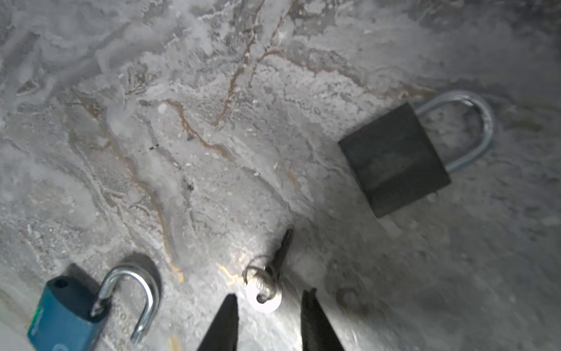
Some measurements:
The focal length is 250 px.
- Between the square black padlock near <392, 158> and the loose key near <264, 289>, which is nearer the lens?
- the square black padlock
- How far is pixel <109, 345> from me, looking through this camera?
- Around 14.0 cm.
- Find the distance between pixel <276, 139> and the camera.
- It's roughly 11.2 cm from the lens.
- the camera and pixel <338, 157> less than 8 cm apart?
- No.
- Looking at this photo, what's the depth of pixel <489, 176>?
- Pixel <489, 176> sits about 9.7 cm away.
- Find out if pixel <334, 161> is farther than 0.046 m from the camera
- Yes.
